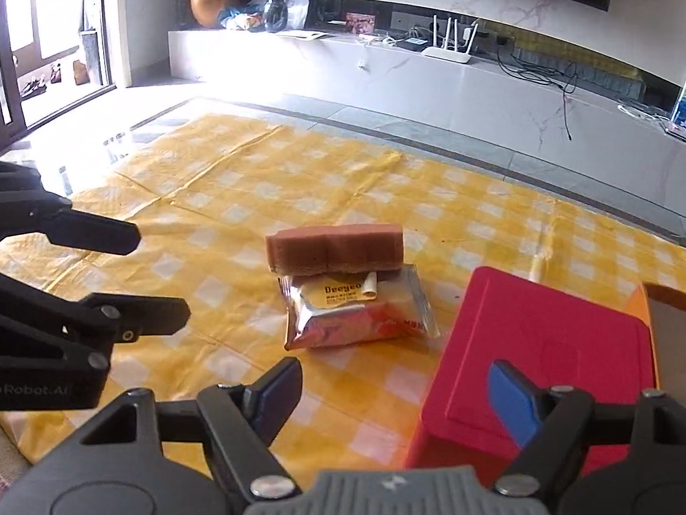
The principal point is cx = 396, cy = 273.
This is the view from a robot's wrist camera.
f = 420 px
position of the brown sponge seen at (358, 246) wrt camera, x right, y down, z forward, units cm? -3.1, -1.7, 34.3
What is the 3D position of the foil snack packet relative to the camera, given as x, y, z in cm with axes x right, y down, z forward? -4.8, 3.2, 32.1
